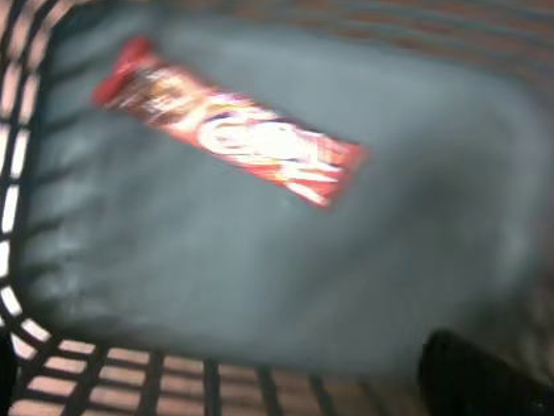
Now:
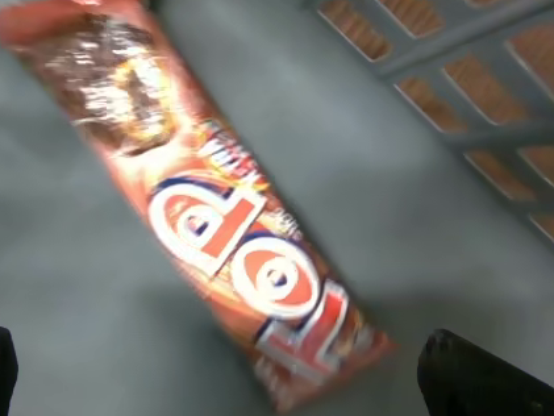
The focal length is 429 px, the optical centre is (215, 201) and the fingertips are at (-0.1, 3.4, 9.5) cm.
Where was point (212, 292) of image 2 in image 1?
[249, 164]
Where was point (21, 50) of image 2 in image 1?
[109, 105]
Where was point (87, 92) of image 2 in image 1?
[146, 106]
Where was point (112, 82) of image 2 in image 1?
[155, 95]
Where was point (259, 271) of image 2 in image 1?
[264, 141]
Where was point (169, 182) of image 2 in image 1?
[203, 124]
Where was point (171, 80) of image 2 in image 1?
[181, 79]
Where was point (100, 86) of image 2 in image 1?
[150, 100]
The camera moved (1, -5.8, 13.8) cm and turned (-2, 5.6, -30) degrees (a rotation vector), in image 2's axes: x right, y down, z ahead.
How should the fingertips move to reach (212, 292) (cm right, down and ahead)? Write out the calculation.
In image 1: (249, 164)
Lens distortion: small
Corrected for the turn = (249, 164) rotated by (2, -5.6, 30) degrees = (227, 161)
Shift in y = 161 - 292 = -131 px
Pixels from centre = 161 - 201 = -40 px
Depth = (focal length * move down - pixels from centre * move ahead) / shift = (429 * (-5.8) - (-40) * 13.8) / (-131) = (-2488.2 - (-552)) / (-131) = -1936.2 / (-131) = 14.8 cm
Right of the camera = (x - centre x) * depth / focal length = (212 - 215) * 14.8 / 429 = -0.1 cm
Down from the camera = (y - centre y) * depth / focal length = (292 - 201) * 14.8 / 429 = 3.1 cm
From the fingertips = (right, down, depth) - fingertips = (-0.1, 3.1, 14.8) - (-0.1, 3.4, 9.5) = (0.0, -0.3, 5.3) cm
If I closed now, would that point be between the fingertips? no
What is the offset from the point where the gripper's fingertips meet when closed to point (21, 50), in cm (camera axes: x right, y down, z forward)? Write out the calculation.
In image 1: (109, 105)
Lens distortion: small
Corrected for the turn = (109, 105) rotated by (2, -5.6, 30) degrees = (133, 35)
Shift in x = 133 - 21 = 112 px
Pixels from centre = 133 - 215 = -82 px
Depth = (focal length * move right - pixels from centre * move ahead) / shift = (429 * 1 - (-82) * 13.8) / 112 = (429 - (-1131.6)) / 112 = 1560.6 / 112 = 13.9 cm
Right of the camera = (x - centre x) * depth / focal length = (21 - 215) * 13.9 / 429 = -6.3 cm
Down from the camera = (y - centre y) * depth / focal length = (50 - 201) * 13.9 / 429 = -4.9 cm
From the fingertips = (right, down, depth) - fingertips = (-6.3, -4.9, 13.9) - (-0.1, 3.4, 9.5) = (-6.2, -8.3, 4.4) cm
If I closed now, would that point be between the fingertips? no
